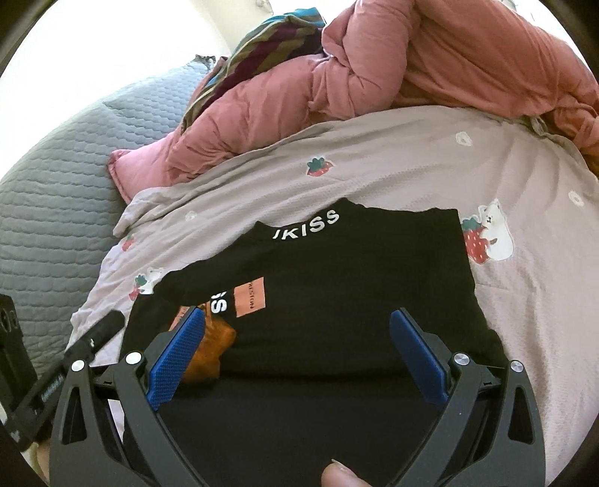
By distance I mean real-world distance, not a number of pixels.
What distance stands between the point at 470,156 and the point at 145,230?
0.786 metres

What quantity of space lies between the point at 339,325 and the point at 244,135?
46.8 cm

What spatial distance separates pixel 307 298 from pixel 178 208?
1.533ft

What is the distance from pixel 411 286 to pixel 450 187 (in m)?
0.171

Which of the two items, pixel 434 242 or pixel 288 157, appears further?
pixel 288 157

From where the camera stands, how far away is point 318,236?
0.290m

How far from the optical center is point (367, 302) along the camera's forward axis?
0.208m

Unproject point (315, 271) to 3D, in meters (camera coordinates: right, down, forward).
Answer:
(0.019, 0.029, 0.256)

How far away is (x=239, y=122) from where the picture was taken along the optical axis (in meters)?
0.470

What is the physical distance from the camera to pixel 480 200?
228 mm

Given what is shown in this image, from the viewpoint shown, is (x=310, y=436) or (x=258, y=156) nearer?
(x=310, y=436)

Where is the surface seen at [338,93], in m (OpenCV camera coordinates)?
(0.083, -0.314, 0.391)

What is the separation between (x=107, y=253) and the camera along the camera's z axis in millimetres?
606

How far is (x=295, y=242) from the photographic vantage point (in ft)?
0.987

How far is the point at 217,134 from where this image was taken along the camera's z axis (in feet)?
1.575

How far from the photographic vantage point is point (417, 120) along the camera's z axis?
0.368 m

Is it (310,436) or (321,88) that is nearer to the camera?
(310,436)

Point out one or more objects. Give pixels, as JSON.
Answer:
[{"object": "pale pink sheet", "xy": [524, 299]}, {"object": "grey quilted cover", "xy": [48, 209]}]
